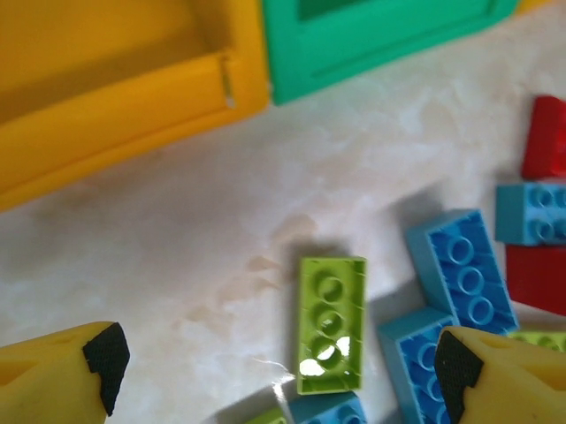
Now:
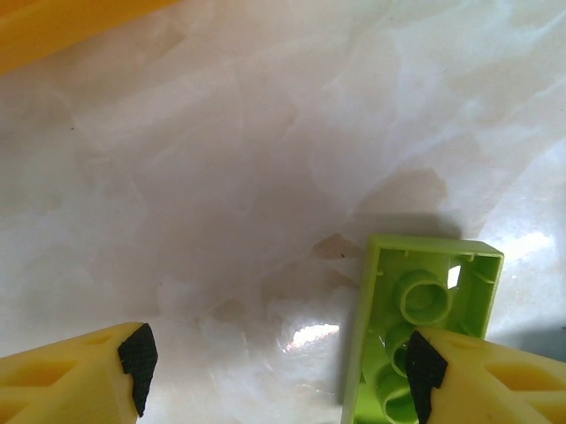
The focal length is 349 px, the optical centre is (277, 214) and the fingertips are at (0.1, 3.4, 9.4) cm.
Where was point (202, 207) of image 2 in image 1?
[178, 248]
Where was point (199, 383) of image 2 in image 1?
[181, 370]
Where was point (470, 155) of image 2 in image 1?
[324, 205]
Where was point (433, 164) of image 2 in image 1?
[306, 211]
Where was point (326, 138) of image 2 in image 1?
[247, 202]
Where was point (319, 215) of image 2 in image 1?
[248, 246]
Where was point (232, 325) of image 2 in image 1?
[201, 323]
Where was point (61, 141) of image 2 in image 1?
[87, 215]
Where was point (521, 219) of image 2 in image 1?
[358, 236]
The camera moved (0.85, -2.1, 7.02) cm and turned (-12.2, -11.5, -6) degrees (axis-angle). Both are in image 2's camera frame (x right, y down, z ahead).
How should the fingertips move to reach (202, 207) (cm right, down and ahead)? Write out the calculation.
Match in image 1: (178, 248)
Lens distortion: small
Corrected for the turn = (178, 248) rotated by (12.2, 11.5, 6) degrees = (251, 167)
Parallax in x = 251 − 202 = 49 px
Pixels from centre = 251 − 277 = -26 px
Depth = (focal length × move right − pixels from centre × move ahead) ÷ parallax = (349 × 0.85 − (-26) × 7.02) ÷ 49 = (296.65 − (-182.52)) ÷ 49 = 479.17 ÷ 49 = 9.8 cm
Right of the camera = (x − centre x) × depth ÷ focal length = (202 − 277) × 9.8 ÷ 349 = -2.1 cm
Down from the camera = (y − centre y) × depth ÷ focal length = (207 − 214) × 9.8 ÷ 349 = -0.2 cm
Offset = (right, down, depth) − fingertips = (-2.1, -0.2, 9.8) − (0.1, 3.4, 9.4) = (-2.2, -3.6, 0.4) cm
Would closing now pinch that exact spot? no
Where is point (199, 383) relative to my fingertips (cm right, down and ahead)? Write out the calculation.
Match in image 1: (181, 370)
Lens distortion: small
Corrected for the turn = (181, 370) rotated by (12.2, 11.5, 6) degrees = (247, 277)
Parallax in y = 277 − 383 = -106 px
Pixels from centre = 277 − 214 = 63 px
Depth = (focal length × move down − pixels from centre × move ahead) ÷ parallax = (349 × (-2.1) − 63 × 7.02) ÷ (-106) = (-732.9 − 442.26) ÷ (-106) = -1175.16 ÷ (-106) = 11.1 cm
Right of the camera = (x − centre x) × depth ÷ focal length = (199 − 277) × 11.1 ÷ 349 = -2.5 cm
Down from the camera = (y − centre y) × depth ÷ focal length = (383 − 214) × 11.1 ÷ 349 = 5.4 cm
Offset = (right, down, depth) − fingertips = (-2.5, 5.4, 11.1) − (0.1, 3.4, 9.4) = (-2.6, 2.0, 1.7) cm
Would closing now pinch that exact spot? no
